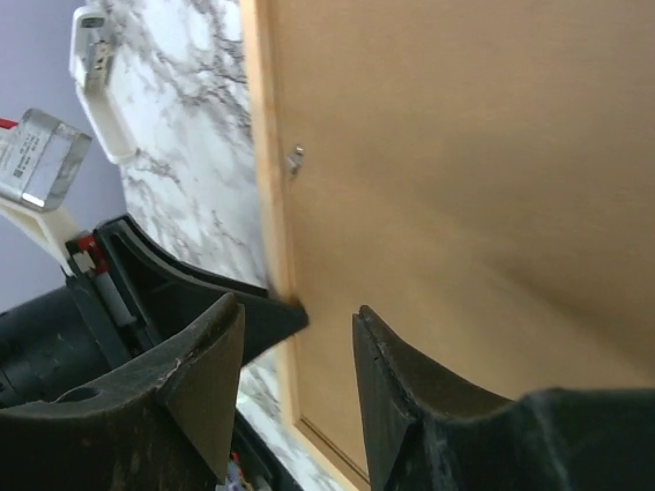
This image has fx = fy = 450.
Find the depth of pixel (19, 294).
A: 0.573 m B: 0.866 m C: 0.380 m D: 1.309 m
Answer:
A
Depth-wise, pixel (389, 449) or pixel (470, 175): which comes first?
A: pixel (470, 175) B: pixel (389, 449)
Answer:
B
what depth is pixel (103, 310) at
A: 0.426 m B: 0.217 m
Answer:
B
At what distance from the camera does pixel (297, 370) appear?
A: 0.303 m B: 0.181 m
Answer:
A
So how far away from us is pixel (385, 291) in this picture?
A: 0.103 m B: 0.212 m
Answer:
B
